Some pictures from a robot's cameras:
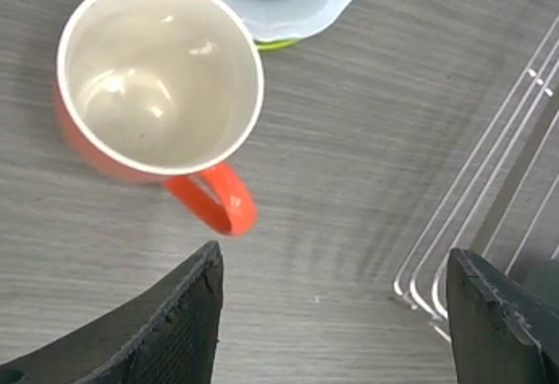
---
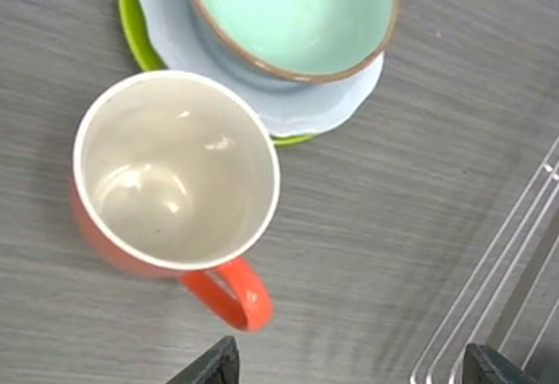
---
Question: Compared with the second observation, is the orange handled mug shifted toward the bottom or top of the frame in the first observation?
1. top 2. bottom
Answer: 1

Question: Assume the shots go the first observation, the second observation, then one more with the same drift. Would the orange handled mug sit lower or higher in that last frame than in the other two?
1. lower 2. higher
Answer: 1

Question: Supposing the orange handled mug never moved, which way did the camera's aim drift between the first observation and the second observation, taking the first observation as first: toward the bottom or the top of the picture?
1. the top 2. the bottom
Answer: 1

